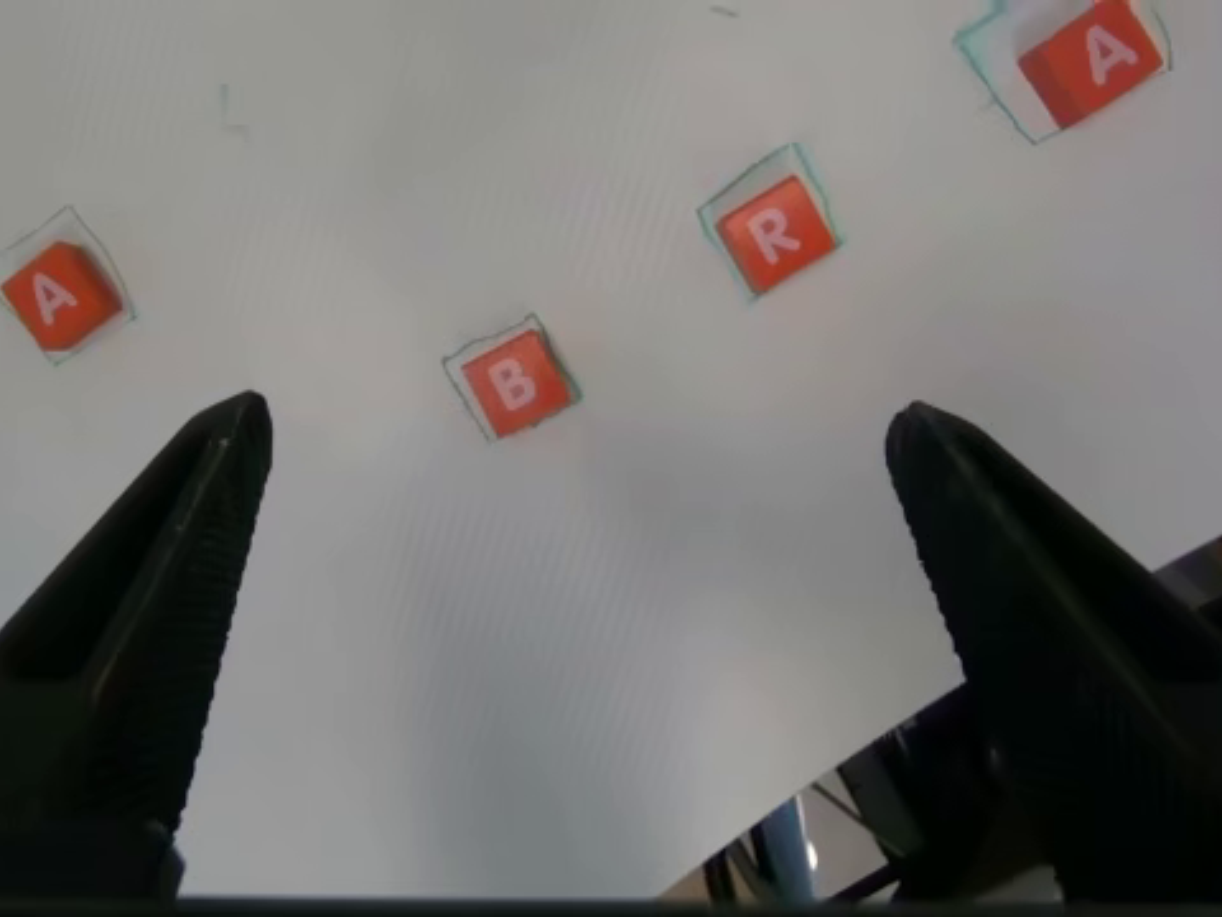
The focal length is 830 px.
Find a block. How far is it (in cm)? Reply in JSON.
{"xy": [62, 296], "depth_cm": 30.5}
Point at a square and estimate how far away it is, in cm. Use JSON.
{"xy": [515, 385], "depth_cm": 29.7}
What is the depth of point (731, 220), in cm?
28.8
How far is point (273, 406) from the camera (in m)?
0.319
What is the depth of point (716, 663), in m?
0.316
